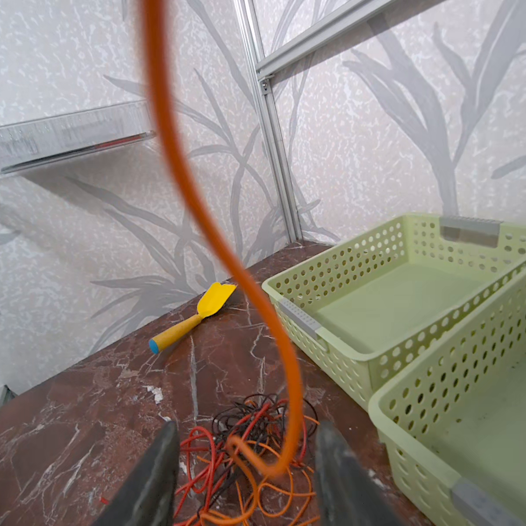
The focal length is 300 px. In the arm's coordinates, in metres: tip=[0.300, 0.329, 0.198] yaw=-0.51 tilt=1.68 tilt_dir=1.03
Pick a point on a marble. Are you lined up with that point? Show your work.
Marble: at (74, 431)
Going straight down, the gripper lands: below the picture
Error right in the picture ≈ -0.291 m
Error up in the picture ≈ 0.240 m
Picture right, in the arm's axes = (cos(yaw), sin(yaw)) = (cos(-0.51), sin(-0.51)) = (0.873, -0.488)
Picture up, in the arm's axes = (-sin(yaw), cos(yaw)) = (0.488, 0.873)
Move = error right × picture right + error up × picture up = -0.291 × (0.873, -0.488) + 0.240 × (0.488, 0.873) = (-0.137, 0.352) m
New position = tip + move = (0.300, 0.329) + (-0.137, 0.352) = (0.163, 0.681) m
Distance to move = √((-0.137)² + 0.352²) = 0.378 m
Lined up (within 0.02 m)? 0.378 ≥ 0.02, so no
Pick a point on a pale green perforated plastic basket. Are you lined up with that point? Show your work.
Pale green perforated plastic basket: at (524, 422)
Going straight down, the gripper lands: below the picture
Error right in the picture ≈ 0.196 m
Error up in the picture ≈ 0.117 m
Picture right, in the arm's axes = (cos(yaw), sin(yaw)) = (cos(-0.51), sin(-0.51)) = (0.873, -0.488)
Picture up, in the arm's axes = (-sin(yaw), cos(yaw)) = (0.488, 0.873)
Move = error right × picture right + error up × picture up = 0.196 × (0.873, -0.488) + 0.117 × (0.488, 0.873) = (0.228, 0.006) m
New position = tip + move = (0.300, 0.329) + (0.228, 0.006) = (0.528, 0.335) m
Distance to move = √(0.228² + 0.006²) = 0.228 m
Lined up (within 0.02 m)? 0.228 ≥ 0.02, so no
